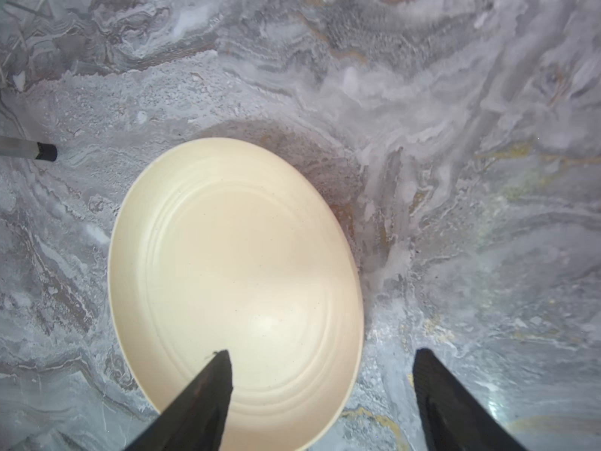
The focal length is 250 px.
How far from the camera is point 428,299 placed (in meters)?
0.146

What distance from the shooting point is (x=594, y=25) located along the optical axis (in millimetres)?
107

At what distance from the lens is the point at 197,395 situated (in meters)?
0.077

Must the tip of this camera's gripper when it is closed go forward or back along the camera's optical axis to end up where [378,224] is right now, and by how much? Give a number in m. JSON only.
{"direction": "forward", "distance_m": 0.058}

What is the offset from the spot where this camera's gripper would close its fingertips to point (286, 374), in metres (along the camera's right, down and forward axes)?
(-0.018, 0.052, 0.092)

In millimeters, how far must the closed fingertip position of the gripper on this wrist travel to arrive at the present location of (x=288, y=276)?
86

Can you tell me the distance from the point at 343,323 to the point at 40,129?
34.8 centimetres

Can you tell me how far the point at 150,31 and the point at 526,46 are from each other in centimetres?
26.1

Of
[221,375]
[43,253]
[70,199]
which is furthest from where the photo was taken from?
[43,253]

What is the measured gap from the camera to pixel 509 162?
12.5 centimetres

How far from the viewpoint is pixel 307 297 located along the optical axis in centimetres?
17.4

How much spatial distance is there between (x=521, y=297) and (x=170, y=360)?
254 mm

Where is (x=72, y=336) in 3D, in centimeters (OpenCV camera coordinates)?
(-23.6, 10.8, 28.5)

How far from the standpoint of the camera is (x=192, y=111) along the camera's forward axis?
202mm

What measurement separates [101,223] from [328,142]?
0.228m

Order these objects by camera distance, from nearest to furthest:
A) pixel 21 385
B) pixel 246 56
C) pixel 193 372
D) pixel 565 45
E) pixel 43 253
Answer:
pixel 565 45 → pixel 246 56 → pixel 193 372 → pixel 43 253 → pixel 21 385

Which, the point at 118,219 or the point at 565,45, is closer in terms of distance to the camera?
the point at 565,45

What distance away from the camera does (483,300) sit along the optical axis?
5.31 inches

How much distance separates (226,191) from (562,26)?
0.677 ft

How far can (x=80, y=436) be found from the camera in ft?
0.961

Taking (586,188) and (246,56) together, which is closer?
(586,188)

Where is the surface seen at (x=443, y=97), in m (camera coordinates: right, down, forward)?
(0.080, -0.067, 0.134)

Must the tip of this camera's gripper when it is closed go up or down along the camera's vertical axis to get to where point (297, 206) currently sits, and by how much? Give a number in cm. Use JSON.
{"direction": "up", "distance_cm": 6.1}

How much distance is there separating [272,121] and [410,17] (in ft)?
0.329

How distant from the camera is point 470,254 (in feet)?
0.444

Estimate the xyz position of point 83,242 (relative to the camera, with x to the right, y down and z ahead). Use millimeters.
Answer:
(-211, 16, 266)

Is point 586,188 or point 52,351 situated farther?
point 52,351
